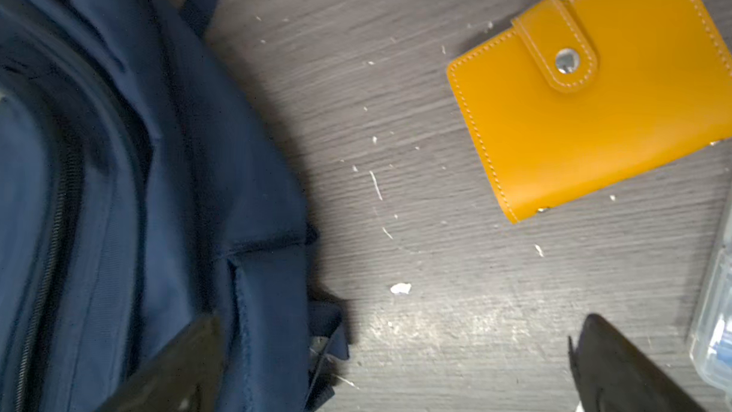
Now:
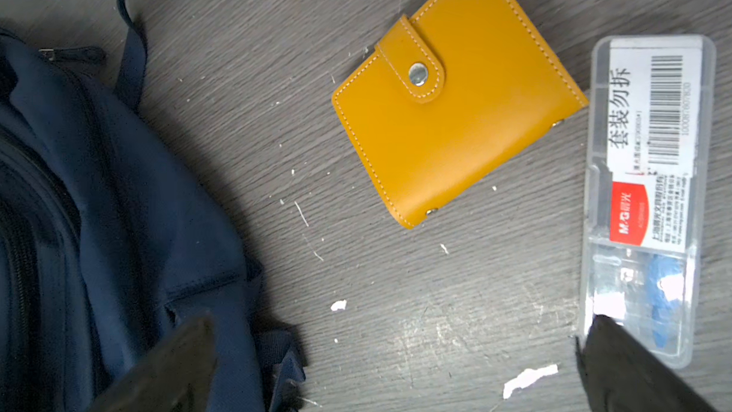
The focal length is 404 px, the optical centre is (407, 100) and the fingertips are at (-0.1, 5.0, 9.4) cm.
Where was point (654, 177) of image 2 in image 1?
out of view
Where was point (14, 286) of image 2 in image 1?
[53, 205]
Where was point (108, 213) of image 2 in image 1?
[177, 146]
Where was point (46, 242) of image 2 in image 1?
[97, 164]
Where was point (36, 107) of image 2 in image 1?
[109, 15]
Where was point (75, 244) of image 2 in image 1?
[138, 173]
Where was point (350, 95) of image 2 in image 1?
[471, 69]
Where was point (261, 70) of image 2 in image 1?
[358, 24]
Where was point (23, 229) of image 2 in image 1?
[73, 145]
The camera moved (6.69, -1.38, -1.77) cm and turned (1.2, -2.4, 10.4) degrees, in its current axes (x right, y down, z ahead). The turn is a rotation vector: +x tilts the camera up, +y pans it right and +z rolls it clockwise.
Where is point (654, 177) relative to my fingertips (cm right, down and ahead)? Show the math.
Match in image 1: out of view, so can't triangulate
Depth by eye ≈ 15.9 cm
Right of the camera ≈ 9.8 cm
Down from the camera ≈ 2.8 cm
From the fingertips = (right, down, depth) - fingertips = (9.8, 2.8, 15.9) - (-0.1, 5.0, 9.4) = (9.9, -2.2, 6.5) cm
If I closed now, would that point be between the fingertips? no
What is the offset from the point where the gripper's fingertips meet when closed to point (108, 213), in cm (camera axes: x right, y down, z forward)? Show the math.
Match in image 1: (177, 146)
Lens distortion: small
With the camera's turn undone = (177, 146) rotated by (-1.2, 2.4, -10.4) degrees = (211, 192)
Disparity in x = 211 - 108 = 103 px
Pixels from centre = 211 - 407 = -196 px
Depth = (focal length * move right - pixels from centre * move ahead) / disparity = (404 * 6.69 - (-196) * (-1.77)) / 103 = (2702.76 - 346.92) / 103 = 2355.84 / 103 = 22.9 cm
Right of the camera ≈ -16.9 cm
Down from the camera ≈ 5.9 cm
From the fingertips = (right, down, depth) - fingertips = (-16.9, 5.9, 22.9) - (-0.1, 5.0, 9.4) = (-16.8, 0.9, 13.5) cm
If I closed now, would that point be between the fingertips? no
